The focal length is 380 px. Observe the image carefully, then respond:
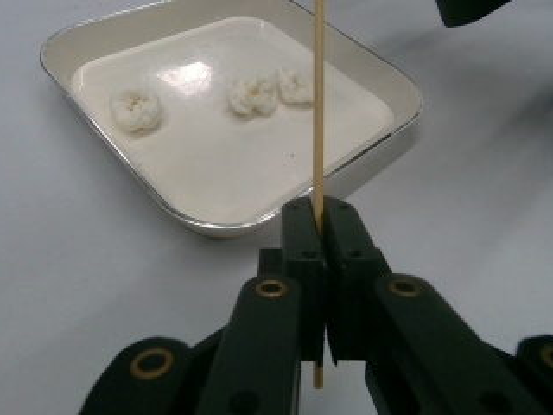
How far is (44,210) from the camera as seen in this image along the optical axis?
146 millimetres

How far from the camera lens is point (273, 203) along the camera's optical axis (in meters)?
0.161

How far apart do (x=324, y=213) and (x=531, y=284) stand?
122 mm

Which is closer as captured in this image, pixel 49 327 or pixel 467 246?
pixel 49 327

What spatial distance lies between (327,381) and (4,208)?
13.7 centimetres

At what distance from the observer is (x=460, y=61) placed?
0.856ft

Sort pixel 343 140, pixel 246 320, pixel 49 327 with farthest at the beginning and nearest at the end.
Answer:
pixel 343 140 → pixel 49 327 → pixel 246 320

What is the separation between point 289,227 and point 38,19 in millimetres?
230

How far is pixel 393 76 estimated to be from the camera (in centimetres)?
20.8

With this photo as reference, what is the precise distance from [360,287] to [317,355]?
17 mm

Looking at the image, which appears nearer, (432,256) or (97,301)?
(97,301)

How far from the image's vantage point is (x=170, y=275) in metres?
0.138

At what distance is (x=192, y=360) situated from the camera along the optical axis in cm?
5.7

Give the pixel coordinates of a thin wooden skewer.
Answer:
(318, 104)

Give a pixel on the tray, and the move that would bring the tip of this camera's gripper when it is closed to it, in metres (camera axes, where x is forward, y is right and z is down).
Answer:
[391, 78], offset (0.095, 0.055, -0.079)

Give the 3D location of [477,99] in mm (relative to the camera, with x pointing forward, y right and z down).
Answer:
(235, 126, -68)

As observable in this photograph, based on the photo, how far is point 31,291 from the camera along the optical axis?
127 millimetres

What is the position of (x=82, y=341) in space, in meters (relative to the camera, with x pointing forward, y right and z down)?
(0.120, -0.063, 0.043)

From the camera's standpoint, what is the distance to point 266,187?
16.6cm
